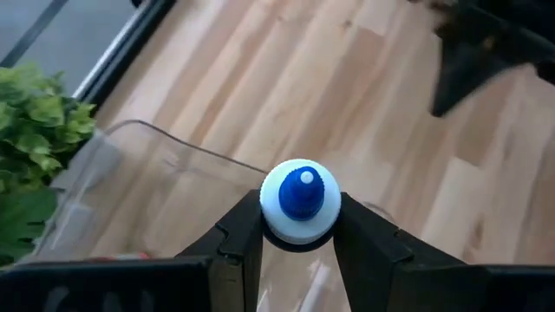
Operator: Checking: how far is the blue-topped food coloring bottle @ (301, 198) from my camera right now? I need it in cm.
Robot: 8.0 centimetres
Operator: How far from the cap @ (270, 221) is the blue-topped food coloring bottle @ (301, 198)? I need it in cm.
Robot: 1.5 centimetres
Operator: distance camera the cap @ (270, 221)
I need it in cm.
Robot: 8.8 centimetres
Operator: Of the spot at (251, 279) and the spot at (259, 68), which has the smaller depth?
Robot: The spot at (251, 279)
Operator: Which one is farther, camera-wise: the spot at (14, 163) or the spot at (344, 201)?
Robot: The spot at (14, 163)
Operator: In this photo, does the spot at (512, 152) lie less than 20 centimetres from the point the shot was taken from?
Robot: No
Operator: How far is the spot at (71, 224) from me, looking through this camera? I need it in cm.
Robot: 28.6 centimetres
